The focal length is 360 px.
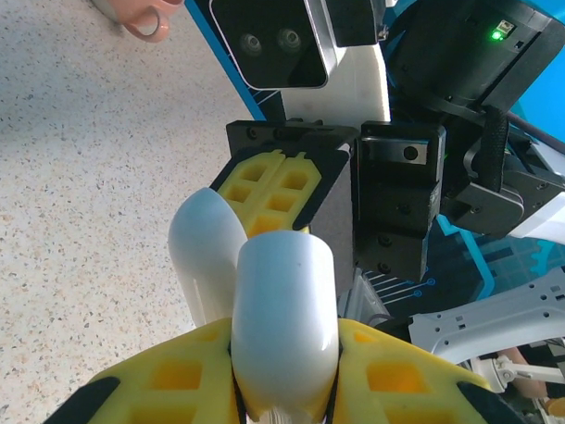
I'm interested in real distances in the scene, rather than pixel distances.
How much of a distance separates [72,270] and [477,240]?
0.708 meters

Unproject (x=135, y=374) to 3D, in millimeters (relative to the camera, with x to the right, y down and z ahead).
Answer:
(-26, 29, 63)

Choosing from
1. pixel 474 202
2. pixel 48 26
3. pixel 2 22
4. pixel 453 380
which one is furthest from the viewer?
pixel 48 26

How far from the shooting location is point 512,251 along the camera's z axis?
0.707m

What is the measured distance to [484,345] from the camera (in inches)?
16.46

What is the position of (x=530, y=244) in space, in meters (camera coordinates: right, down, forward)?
(0.478, 0.063, 0.690)

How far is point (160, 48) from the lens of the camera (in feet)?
1.687

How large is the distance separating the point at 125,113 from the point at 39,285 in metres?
0.219

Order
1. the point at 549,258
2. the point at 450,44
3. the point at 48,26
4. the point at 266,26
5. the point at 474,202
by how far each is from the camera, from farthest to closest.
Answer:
the point at 549,258 > the point at 48,26 > the point at 474,202 > the point at 450,44 > the point at 266,26

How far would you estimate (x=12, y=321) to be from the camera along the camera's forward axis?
243 millimetres

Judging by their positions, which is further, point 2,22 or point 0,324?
point 2,22

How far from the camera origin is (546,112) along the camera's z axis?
529 mm

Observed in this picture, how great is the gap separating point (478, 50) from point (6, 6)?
407 mm

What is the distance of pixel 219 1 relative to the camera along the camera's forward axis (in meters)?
0.129

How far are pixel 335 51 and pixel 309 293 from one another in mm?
105

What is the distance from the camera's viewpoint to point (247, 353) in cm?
6.2

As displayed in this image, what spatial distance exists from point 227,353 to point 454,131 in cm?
20.8

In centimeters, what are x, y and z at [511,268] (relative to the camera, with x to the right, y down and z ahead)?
(45.9, 11.4, 71.7)

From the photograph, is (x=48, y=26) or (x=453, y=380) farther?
(x=48, y=26)

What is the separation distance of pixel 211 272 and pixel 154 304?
0.923 feet

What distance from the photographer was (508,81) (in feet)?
0.629

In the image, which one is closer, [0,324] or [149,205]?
[0,324]

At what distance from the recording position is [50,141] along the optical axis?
317mm
